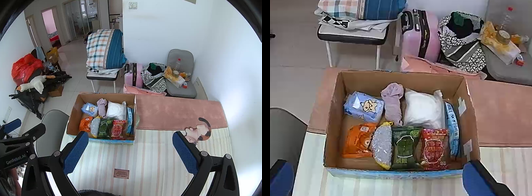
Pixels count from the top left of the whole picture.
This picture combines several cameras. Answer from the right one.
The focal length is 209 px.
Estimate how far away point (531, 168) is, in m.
0.491
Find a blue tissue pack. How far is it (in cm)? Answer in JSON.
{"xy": [364, 104], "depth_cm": 57.6}
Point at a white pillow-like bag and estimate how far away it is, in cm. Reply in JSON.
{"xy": [423, 109], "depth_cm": 53.1}
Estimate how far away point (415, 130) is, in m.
0.521
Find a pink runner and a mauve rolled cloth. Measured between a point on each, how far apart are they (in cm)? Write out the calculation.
Pink runner: pixel (528, 110), depth ≈ 59.8 cm
Mauve rolled cloth: pixel (392, 99), depth ≈ 55.1 cm
Gap in the image plane ≈ 50.2 cm
Depth gap = 59.8 - 55.1 = 4.7 cm
Distance = √(gap in the image plane² + depth gap²) = √(50.2² + 4.7²) = 50.4 cm
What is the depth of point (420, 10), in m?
1.284
